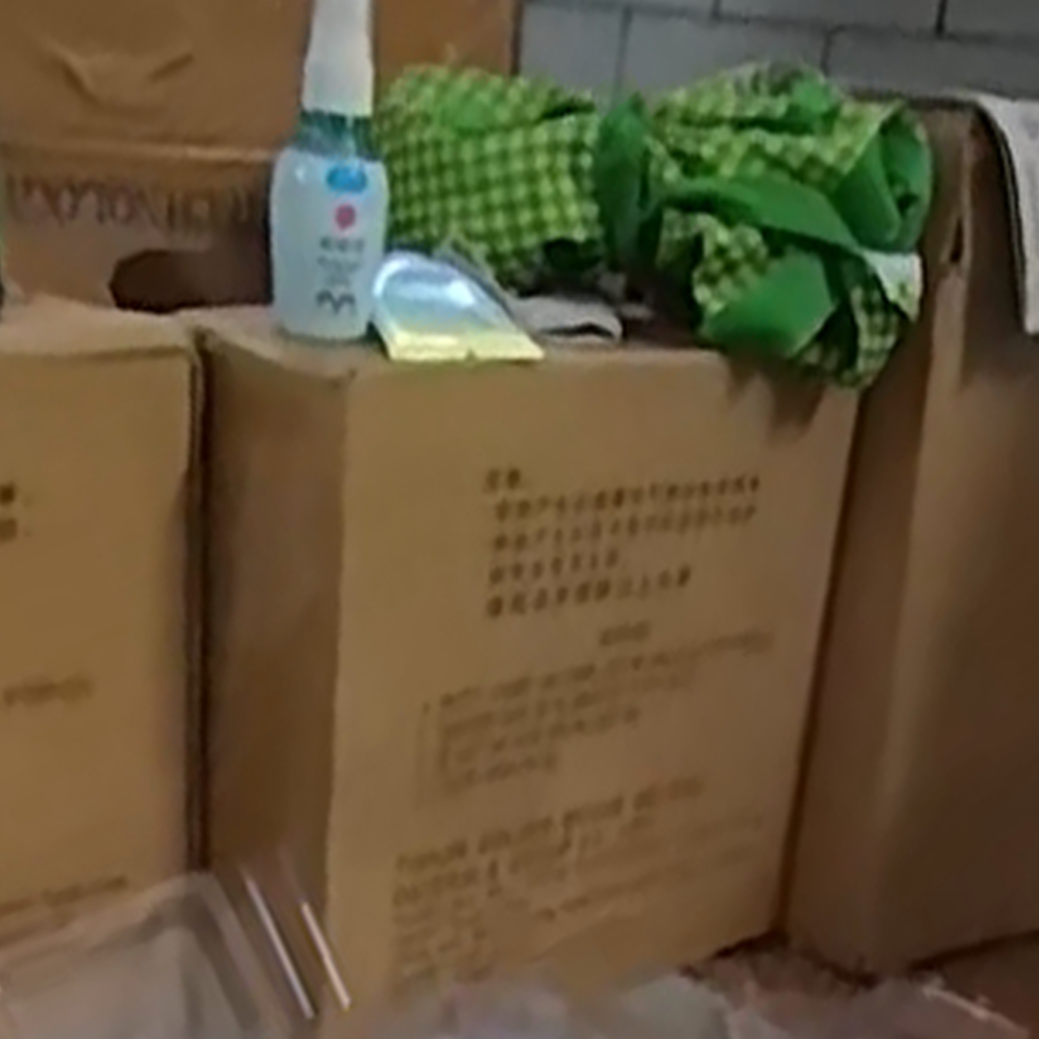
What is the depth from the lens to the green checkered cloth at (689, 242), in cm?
77.7
